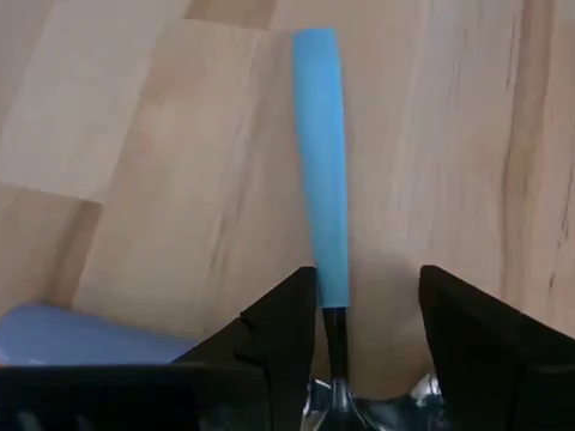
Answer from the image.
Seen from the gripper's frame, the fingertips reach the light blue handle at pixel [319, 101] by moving two centimetres to the left, five centimetres up and two centimetres forward.
